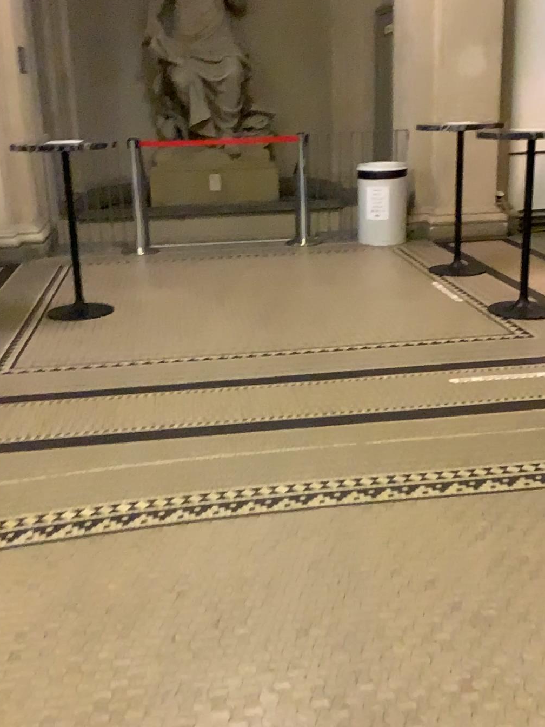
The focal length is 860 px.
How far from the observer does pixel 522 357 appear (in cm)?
436

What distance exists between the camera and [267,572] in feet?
8.49

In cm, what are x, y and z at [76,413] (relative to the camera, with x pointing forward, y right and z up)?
(388, -87, -22)

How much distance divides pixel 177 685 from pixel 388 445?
1544 millimetres

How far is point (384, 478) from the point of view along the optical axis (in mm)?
3163

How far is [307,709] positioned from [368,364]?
249 cm

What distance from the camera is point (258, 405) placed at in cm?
392

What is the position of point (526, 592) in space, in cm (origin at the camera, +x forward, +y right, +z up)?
(244, 71, -64)

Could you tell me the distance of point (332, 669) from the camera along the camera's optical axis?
2.16 metres

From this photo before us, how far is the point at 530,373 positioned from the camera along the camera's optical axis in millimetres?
4146

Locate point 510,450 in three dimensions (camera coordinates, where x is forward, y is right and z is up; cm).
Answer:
(334, 92, -34)

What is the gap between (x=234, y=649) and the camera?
225cm

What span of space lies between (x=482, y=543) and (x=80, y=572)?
1.23 meters

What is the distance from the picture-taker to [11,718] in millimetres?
2050

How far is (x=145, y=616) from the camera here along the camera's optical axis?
94.8 inches
